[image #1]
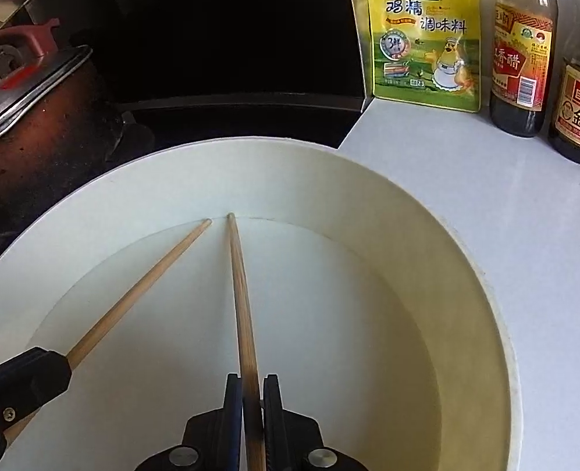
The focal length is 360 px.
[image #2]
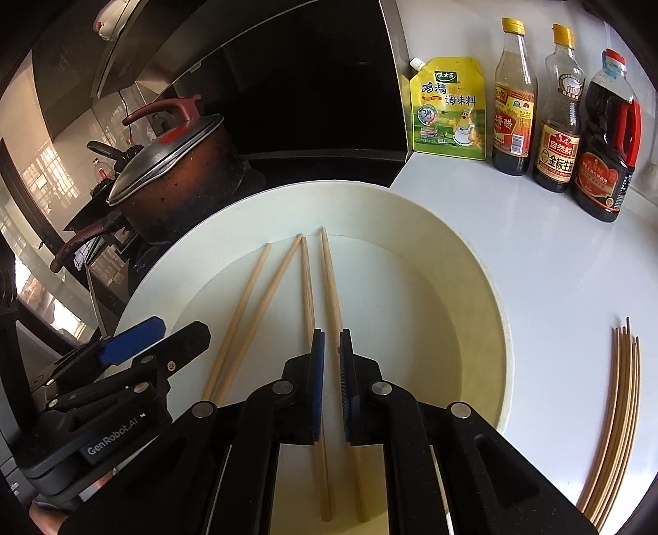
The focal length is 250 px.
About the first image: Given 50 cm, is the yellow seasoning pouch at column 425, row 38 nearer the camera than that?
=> yes
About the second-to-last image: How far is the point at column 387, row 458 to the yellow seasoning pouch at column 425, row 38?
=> I get 39.6 cm.
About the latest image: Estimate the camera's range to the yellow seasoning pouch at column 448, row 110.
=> I'd estimate 30.1 cm.
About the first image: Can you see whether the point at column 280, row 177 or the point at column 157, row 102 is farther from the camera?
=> The point at column 157, row 102 is deeper.
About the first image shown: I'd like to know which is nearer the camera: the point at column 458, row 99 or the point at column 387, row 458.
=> That would be the point at column 387, row 458.
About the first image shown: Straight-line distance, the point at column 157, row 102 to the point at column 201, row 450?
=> Close to 55.2 cm.
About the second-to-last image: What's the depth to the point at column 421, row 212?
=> Looks like 14.1 cm.
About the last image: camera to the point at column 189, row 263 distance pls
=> I'd say 23.2 cm.
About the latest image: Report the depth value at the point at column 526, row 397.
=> Roughly 13.2 cm.
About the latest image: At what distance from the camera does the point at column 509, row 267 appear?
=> The point at column 509, row 267 sits about 20.3 cm away.
